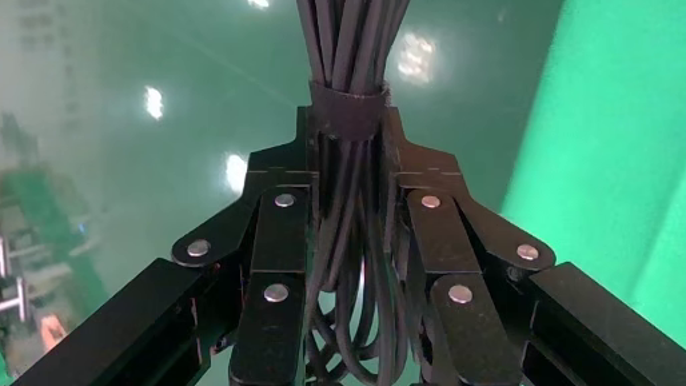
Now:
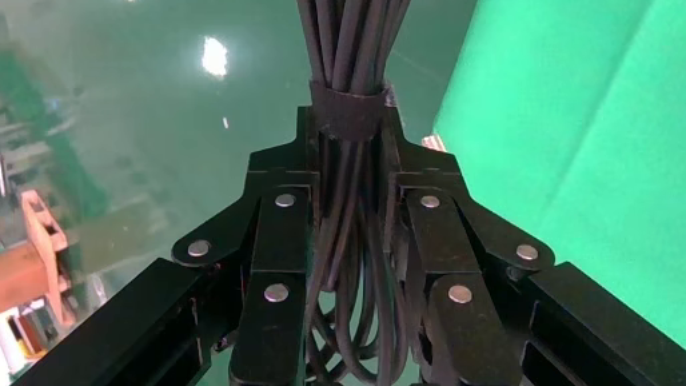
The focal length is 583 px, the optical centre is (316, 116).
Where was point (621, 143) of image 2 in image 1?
[661, 321]
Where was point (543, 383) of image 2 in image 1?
on the gripper
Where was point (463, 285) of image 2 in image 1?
on the gripper
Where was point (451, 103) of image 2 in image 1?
hidden
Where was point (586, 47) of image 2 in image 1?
[617, 226]
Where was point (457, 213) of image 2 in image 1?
on the gripper
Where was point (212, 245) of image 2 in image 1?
on the gripper
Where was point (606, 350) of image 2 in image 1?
on the gripper
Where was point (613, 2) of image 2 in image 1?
[639, 187]
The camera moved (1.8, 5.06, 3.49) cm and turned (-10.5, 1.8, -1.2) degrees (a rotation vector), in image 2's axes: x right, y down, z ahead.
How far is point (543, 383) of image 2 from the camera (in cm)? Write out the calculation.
Match in image 1: it moves with the camera, so can't triangulate
Depth by eye ≈ 10.1 cm
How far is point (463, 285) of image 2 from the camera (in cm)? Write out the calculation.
Match in image 1: it moves with the camera, so can't triangulate
Depth by eye ≈ 9.6 cm
